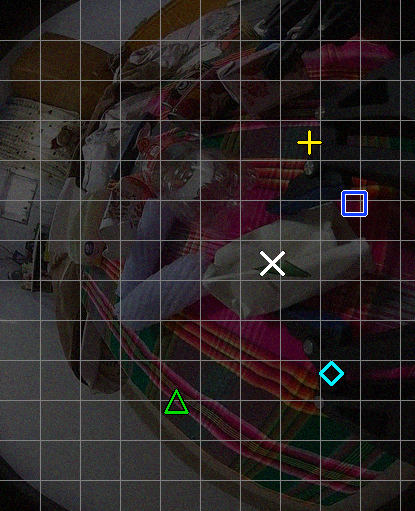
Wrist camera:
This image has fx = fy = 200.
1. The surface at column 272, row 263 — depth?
9 centimeters or so.
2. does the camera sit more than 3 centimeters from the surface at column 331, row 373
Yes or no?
Yes
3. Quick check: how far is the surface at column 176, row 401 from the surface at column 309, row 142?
26 centimeters
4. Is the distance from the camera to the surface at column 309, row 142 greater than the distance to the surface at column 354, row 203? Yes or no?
Yes
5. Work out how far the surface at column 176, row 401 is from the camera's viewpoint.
Roughly 16 centimeters.
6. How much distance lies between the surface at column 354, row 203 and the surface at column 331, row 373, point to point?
Approximately 10 centimeters.
